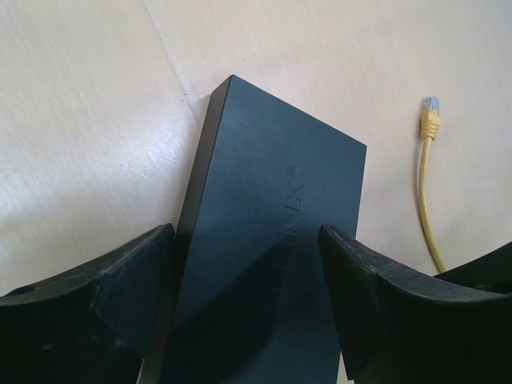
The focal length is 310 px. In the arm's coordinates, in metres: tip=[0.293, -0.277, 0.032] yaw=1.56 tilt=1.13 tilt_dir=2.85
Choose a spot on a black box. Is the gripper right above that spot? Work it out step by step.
Black box: pixel (272, 192)
Going straight down, the gripper lands at: (245, 230)
Offset right in the picture ≈ 0.010 m
Offset up in the picture ≈ 0.017 m
Picture right, in the arm's axes = (cos(yaw), sin(yaw)) = (cos(1.56), sin(1.56)) = (0.011, 1.000)
Picture up, in the arm's axes = (-sin(yaw), cos(yaw)) = (-1.000, 0.011)
Move = offset right × picture right + offset up × picture up = 0.010 × (0.011, 1.000) + 0.017 × (-1.000, 0.011) = (-0.017, 0.010) m
Goal = tip + move = (0.293, -0.277) + (-0.017, 0.010) = (0.276, -0.267) m
Length of the move = √((-0.017)² + 0.010²) = 0.01972 m
Lined up (within 0.02 m)? 0.01972 < 0.02, so yes
